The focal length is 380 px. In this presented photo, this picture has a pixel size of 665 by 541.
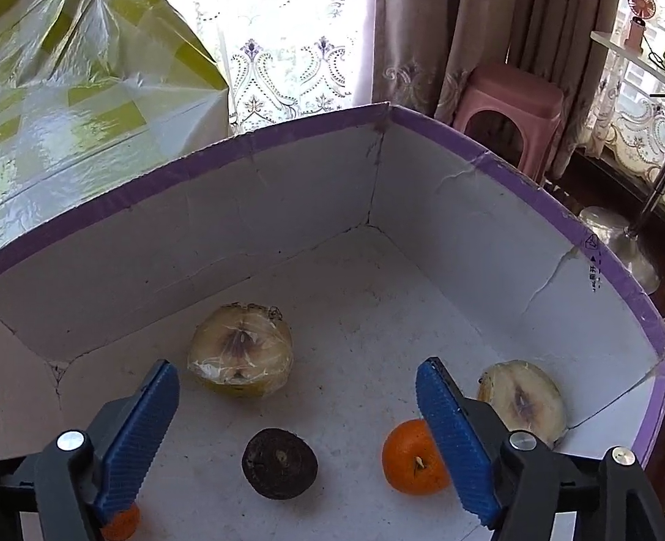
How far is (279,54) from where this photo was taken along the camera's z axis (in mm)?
902

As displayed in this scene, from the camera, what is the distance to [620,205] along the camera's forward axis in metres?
1.255

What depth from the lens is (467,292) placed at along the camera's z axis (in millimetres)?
264

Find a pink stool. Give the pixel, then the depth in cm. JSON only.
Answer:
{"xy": [511, 107], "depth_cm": 87.8}

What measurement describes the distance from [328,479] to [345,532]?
34 millimetres

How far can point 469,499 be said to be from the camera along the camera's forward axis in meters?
0.071

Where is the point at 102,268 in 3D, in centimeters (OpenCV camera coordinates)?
(-13.6, -0.1, 19.3)

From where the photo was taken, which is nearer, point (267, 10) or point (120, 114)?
point (120, 114)

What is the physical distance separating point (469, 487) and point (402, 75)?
1058mm

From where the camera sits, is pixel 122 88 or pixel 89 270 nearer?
pixel 89 270

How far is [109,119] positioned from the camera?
234mm

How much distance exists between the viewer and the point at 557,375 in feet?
0.694

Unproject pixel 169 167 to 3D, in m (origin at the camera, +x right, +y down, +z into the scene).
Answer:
(-0.088, -0.056, 0.186)

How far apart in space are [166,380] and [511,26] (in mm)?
1461

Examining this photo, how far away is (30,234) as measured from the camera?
0.149 meters

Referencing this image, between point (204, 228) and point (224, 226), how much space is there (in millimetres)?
14

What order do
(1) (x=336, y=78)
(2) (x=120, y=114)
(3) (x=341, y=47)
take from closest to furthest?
(2) (x=120, y=114)
(3) (x=341, y=47)
(1) (x=336, y=78)

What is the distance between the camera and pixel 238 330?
0.720 feet
